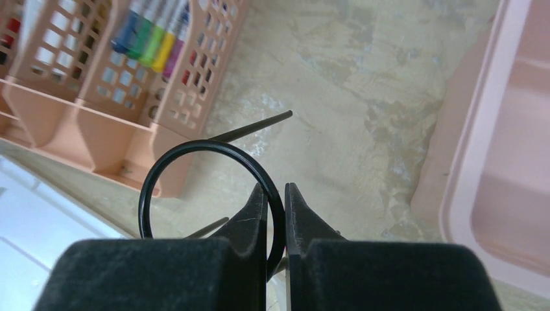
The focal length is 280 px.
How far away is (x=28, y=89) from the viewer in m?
0.26

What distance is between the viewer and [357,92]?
1.046ft

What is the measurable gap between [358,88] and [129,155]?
0.922ft

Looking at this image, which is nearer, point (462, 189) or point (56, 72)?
point (462, 189)

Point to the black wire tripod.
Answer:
(195, 146)

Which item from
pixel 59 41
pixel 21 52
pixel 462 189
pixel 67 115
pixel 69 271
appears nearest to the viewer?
pixel 69 271

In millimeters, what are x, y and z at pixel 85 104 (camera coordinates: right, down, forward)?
(-182, -52, 259)

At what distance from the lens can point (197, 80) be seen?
0.31 metres

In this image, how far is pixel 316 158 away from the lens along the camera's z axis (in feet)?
1.03

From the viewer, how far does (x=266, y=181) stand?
0.409 ft

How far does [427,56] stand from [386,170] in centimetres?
13.8

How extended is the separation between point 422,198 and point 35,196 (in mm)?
439

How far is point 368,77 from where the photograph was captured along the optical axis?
32.0 cm

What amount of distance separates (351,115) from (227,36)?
167 millimetres

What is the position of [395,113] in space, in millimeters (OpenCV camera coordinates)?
(128, -52, 311)

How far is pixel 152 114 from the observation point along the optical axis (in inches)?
13.36

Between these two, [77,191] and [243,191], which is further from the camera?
[77,191]

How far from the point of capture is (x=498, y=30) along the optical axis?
0.17 m
